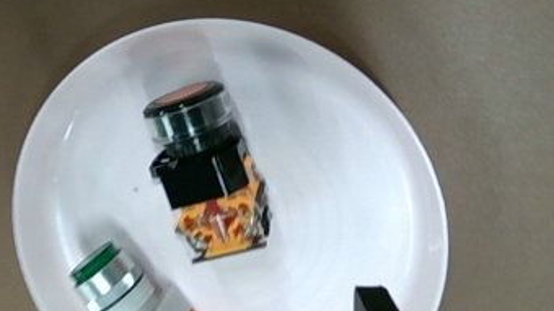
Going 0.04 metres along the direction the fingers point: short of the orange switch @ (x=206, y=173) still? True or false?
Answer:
True.
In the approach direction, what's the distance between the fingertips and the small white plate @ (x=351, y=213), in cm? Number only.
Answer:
9.9
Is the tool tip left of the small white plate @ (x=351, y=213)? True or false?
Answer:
True.
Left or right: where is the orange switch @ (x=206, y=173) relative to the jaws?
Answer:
right
